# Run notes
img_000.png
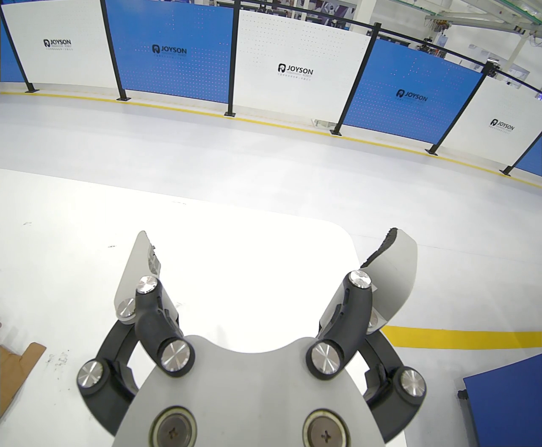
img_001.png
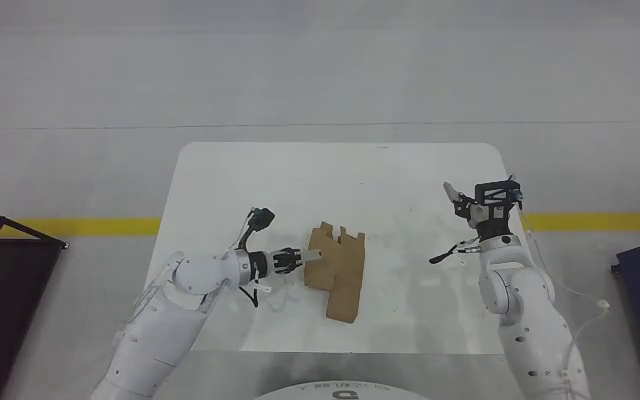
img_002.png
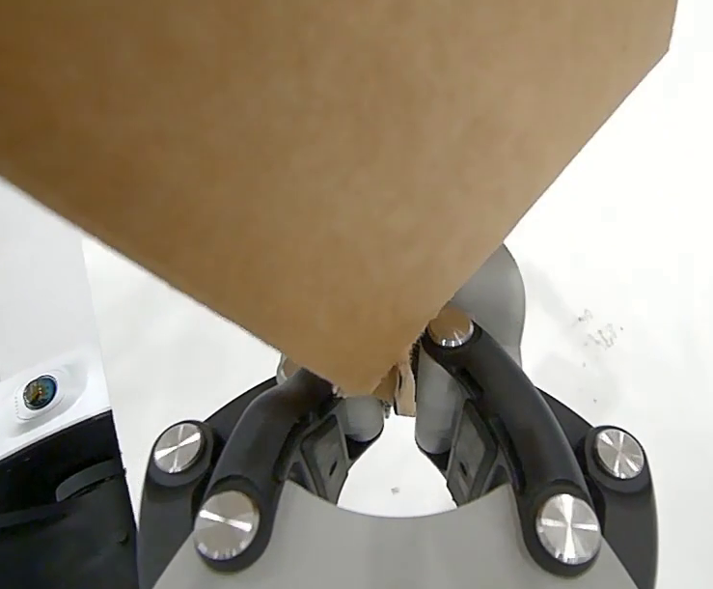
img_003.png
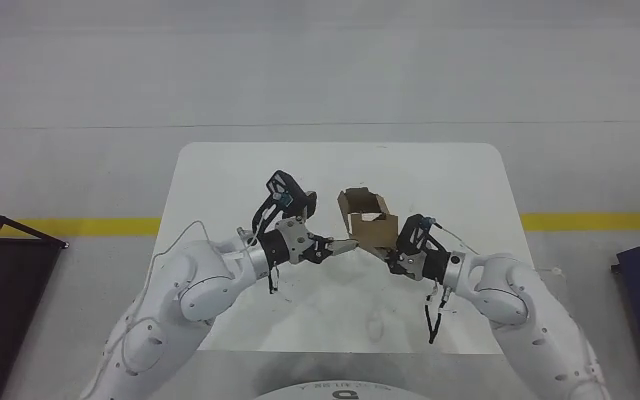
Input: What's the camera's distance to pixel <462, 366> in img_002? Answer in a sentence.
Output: From where the picture was taken, pixel <462, 366> in img_002 is about 8.3cm away.
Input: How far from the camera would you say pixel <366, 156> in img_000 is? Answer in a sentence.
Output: The estimated depth of pixel <366, 156> in img_000 from the camera is 225.3cm.
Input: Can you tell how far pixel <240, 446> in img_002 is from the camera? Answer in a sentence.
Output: The range from the camera to pixel <240, 446> in img_002 is 7.4cm.
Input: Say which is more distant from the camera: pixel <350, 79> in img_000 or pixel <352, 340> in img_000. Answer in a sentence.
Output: When pixel <350, 79> in img_000 and pixel <352, 340> in img_000 are compared by camera distance, the farther is pixel <350, 79> in img_000.
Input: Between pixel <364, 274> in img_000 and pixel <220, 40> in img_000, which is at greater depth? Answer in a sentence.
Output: Of pixel <364, 274> in img_000 and pixel <220, 40> in img_000, the one with the larger depth is pixel <220, 40> in img_000.
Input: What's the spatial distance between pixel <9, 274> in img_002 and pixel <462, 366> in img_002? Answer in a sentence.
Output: Pixel <462, 366> in img_002 lies at a distance from pixel <9, 274> in img_002 of about 141.3cm.
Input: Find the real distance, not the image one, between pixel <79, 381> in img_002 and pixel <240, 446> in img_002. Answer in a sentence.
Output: Pixel <79, 381> in img_002 and pixel <240, 446> in img_002 sit about 72.0cm from each other.
